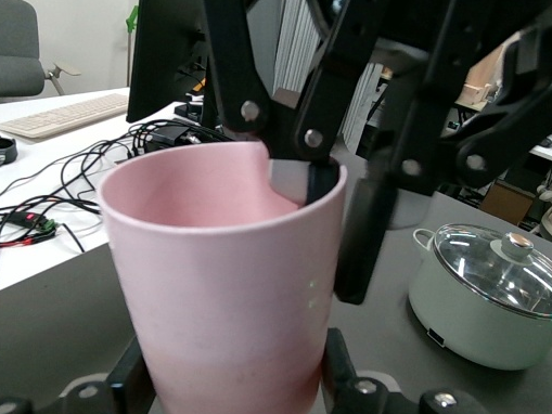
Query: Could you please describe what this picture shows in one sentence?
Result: A black robotic gripper is at the rim of a pink cup on a grey surface, with a pale green lidded pot to the right and a keyboard, tangled cables and an office chair in the background.
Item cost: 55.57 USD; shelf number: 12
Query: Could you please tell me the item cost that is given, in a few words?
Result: 55.57 USD
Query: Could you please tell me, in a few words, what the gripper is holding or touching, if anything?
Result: The rim of a pink cup.
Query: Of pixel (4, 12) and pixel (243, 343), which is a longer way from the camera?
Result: Pixel (4, 12)
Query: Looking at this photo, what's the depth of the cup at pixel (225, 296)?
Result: 92 millimetres
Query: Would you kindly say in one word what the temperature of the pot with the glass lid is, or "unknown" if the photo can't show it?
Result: Unknown
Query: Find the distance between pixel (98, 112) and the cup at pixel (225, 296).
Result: 1267 millimetres
